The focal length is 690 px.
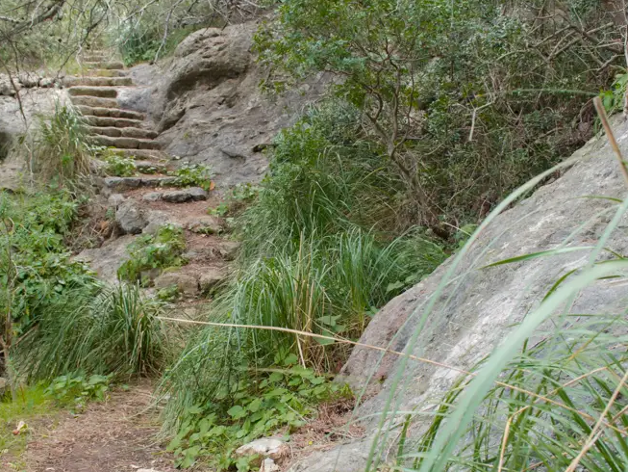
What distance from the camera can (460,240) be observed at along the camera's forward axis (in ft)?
16.3

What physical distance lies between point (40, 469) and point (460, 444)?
253cm

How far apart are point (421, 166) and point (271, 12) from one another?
155 inches

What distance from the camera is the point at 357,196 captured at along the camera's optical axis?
597cm

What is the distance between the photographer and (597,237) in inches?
105

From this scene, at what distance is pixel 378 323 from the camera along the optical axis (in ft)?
12.6

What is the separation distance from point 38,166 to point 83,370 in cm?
393

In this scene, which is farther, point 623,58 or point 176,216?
point 176,216

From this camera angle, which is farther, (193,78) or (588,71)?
(193,78)

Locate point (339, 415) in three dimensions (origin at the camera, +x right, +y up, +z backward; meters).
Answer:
(0.13, -0.89, -3.43)

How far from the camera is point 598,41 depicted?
5.11 metres

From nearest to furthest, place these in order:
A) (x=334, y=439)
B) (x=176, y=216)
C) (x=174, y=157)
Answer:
(x=334, y=439) < (x=176, y=216) < (x=174, y=157)

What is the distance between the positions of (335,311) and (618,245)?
6.87 feet

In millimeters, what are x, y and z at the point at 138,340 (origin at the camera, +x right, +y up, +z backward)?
(-1245, -738, -4848)

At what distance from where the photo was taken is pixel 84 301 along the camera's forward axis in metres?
5.29

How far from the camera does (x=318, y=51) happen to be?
4.90m

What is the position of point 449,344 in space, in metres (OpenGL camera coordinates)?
(0.56, -0.45, -2.89)

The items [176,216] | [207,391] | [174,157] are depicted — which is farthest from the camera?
[174,157]

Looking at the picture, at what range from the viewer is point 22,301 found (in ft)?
17.8

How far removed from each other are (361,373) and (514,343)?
10.2 feet

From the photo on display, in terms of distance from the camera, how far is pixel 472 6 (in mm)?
5298

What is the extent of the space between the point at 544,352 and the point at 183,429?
2.65 meters

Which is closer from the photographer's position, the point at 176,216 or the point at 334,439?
the point at 334,439
